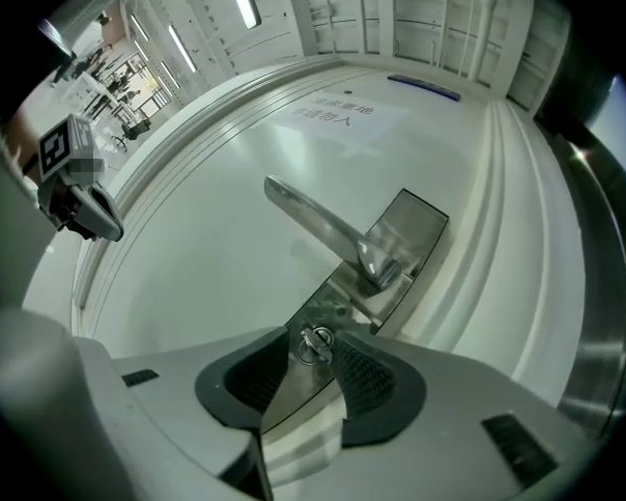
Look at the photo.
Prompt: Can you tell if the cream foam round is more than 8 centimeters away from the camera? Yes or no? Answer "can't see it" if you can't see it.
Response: can't see it

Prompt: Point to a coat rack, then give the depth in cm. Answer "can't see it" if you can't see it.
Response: can't see it

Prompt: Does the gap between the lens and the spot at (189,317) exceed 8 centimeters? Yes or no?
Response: Yes

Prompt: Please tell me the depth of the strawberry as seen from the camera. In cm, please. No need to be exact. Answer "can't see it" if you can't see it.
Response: can't see it

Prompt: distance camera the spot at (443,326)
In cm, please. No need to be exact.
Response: ~11 centimeters

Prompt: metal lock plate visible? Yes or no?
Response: Yes

